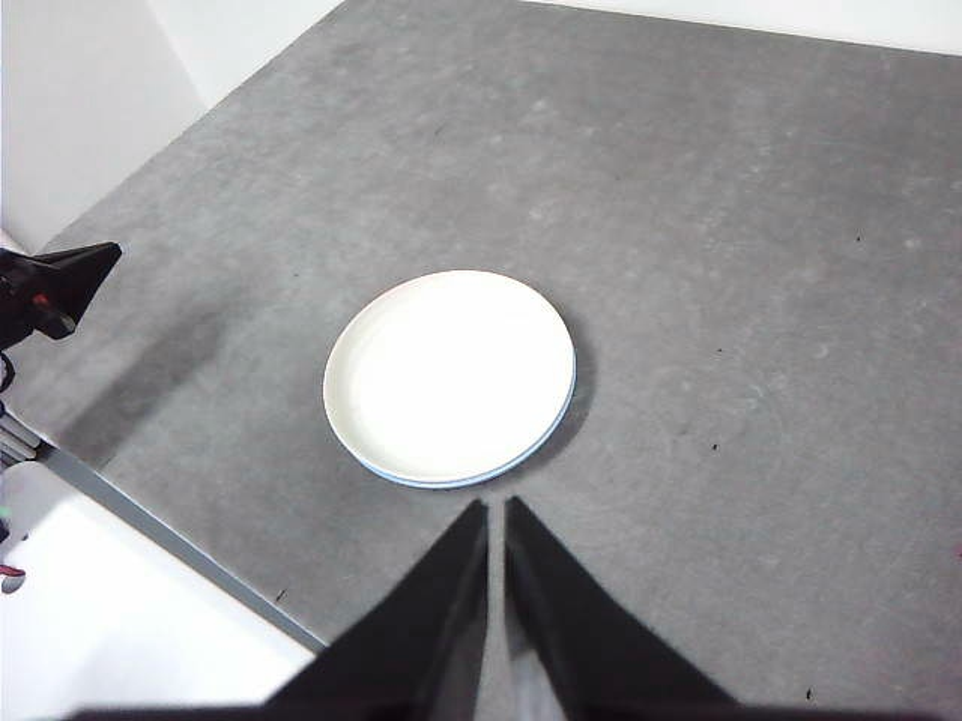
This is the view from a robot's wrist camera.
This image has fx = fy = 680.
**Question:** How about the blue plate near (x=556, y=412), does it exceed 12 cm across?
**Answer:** Yep

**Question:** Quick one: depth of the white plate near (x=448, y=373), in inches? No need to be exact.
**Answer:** 22 in

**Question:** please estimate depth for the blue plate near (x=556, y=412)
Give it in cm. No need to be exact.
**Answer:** 51 cm

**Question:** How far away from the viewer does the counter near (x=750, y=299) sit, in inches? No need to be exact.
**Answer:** 22 in

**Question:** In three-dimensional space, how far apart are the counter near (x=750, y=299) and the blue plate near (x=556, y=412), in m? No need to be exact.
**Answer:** 0.19 m

